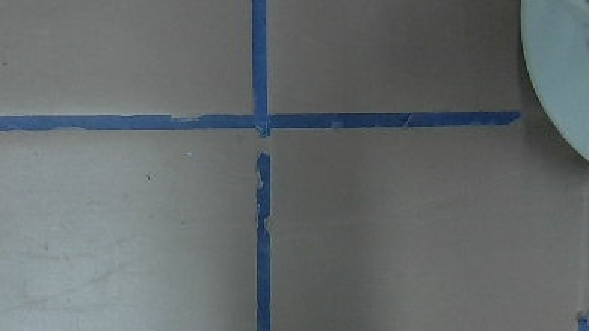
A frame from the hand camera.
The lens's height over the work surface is 0.486 metres.
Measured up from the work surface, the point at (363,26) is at 0.000 metres.
